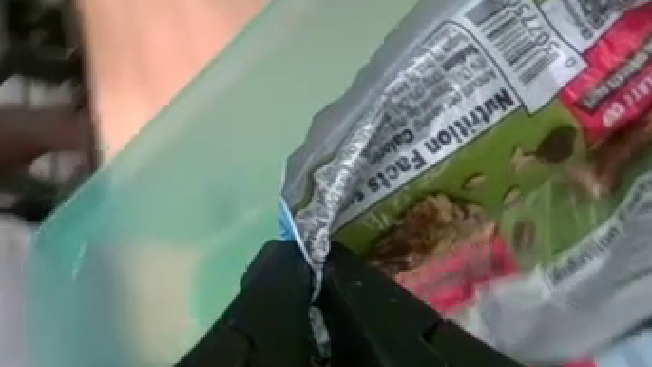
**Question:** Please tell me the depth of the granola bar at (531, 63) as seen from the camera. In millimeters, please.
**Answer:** 103 mm

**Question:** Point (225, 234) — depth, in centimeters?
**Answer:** 25.3 cm

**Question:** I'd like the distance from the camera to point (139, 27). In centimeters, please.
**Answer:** 32.1 cm

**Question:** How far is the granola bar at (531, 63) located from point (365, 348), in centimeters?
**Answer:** 5.6 cm

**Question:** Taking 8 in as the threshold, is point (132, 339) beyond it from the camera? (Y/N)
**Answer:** Y

